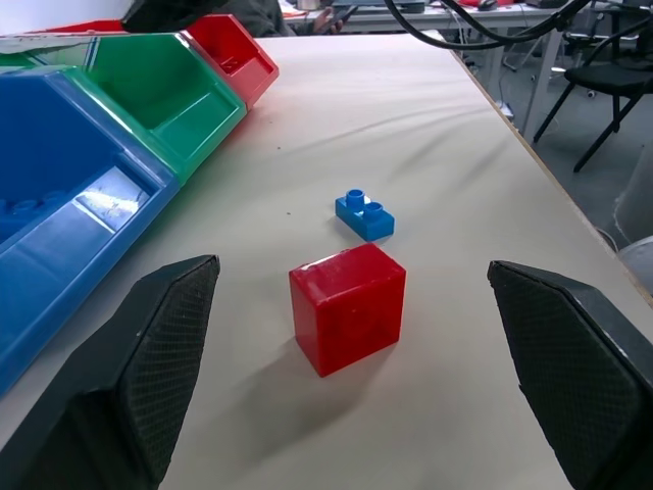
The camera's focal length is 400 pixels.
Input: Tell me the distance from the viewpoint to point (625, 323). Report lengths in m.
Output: 0.067 m.
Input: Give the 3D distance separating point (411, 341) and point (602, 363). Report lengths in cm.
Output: 8.6 cm.
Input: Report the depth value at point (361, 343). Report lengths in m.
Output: 0.137 m.
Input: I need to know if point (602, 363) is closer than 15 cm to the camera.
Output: Yes.
